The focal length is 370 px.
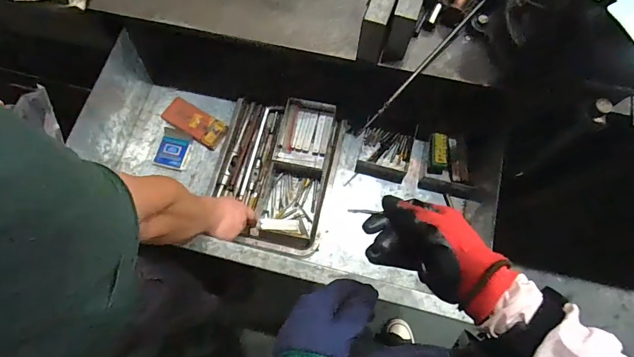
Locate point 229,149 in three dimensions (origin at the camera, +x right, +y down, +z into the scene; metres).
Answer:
(-0.193, -0.064, 0.815)

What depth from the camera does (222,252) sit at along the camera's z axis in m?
0.600

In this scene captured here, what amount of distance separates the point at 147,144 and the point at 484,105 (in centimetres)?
73.3

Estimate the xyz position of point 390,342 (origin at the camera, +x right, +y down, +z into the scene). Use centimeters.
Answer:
(22.6, 50.2, 113.3)

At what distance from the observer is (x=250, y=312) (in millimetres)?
1342

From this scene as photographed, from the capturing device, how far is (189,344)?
1230 mm

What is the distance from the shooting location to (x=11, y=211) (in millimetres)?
175

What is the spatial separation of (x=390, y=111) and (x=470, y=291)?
601mm

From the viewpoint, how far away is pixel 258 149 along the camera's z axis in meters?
0.817

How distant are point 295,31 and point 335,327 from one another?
20.60 inches

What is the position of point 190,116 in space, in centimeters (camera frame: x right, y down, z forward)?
(-28.8, -14.2, 84.1)

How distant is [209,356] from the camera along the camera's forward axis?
4.144 ft

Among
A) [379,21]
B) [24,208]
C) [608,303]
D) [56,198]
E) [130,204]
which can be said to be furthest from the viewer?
[608,303]

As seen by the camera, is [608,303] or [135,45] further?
[608,303]

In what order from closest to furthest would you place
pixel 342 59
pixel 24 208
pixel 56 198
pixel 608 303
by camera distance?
1. pixel 24 208
2. pixel 56 198
3. pixel 342 59
4. pixel 608 303

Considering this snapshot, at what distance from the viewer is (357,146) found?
81.5 cm

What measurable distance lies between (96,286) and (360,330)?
250mm

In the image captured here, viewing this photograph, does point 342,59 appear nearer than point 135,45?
Yes

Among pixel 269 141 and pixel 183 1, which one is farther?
pixel 269 141

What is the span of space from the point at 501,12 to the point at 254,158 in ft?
1.795

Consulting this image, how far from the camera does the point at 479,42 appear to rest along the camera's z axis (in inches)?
26.52

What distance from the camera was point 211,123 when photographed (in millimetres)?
824

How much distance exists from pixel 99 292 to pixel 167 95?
0.694 meters
